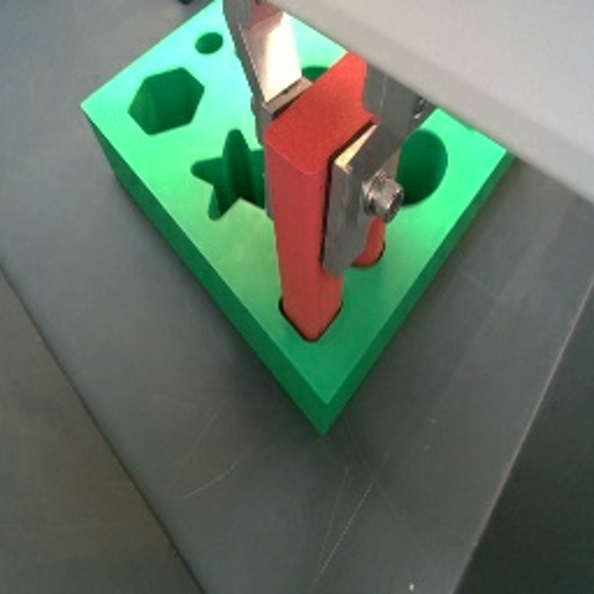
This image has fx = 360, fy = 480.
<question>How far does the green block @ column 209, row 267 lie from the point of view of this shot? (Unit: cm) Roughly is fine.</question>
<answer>21 cm</answer>
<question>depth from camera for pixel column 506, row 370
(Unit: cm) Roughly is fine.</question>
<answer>22 cm</answer>
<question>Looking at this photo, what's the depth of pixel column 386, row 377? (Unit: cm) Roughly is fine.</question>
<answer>22 cm</answer>
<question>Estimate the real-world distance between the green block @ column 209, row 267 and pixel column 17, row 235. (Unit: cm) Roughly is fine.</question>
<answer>18 cm</answer>
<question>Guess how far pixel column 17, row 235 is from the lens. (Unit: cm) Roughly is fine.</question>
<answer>28 cm</answer>
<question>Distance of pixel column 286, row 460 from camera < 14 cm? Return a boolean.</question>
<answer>False</answer>
